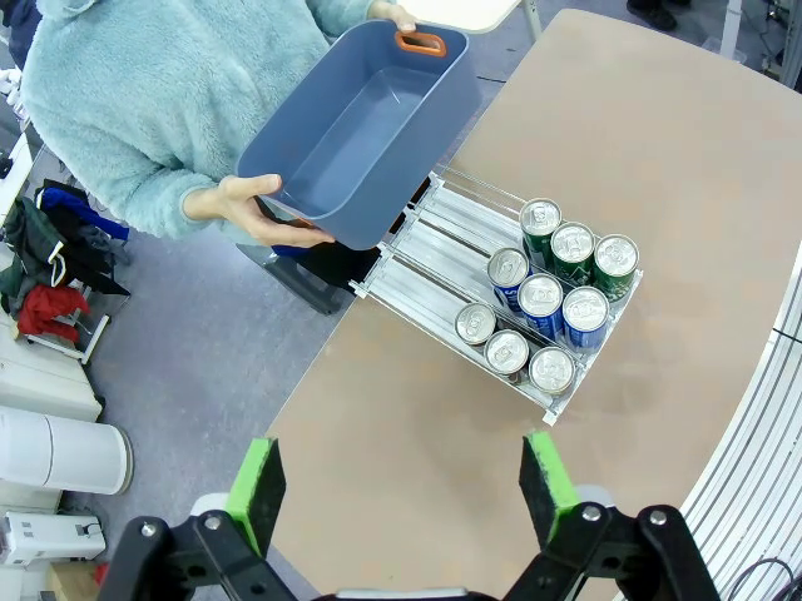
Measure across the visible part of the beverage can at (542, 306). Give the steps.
Real size ≈ 4.6 cm
Edge pixels: (520, 305), (560, 307)
Size in pixels = √((560 - 520)² + (307 - 305)²) = 40 px
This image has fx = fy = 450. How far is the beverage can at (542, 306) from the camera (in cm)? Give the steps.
Distance = focal length × real size / size in pixels = 450 × 4.6 / 40 = 51.8 cm
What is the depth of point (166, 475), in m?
1.883
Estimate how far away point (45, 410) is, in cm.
179.7
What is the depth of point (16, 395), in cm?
161.3
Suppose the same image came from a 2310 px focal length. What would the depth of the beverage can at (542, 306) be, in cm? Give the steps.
Distance = focal length × real size / size in pixels = 2310 × 4.6 / 40 = 265.6 cm
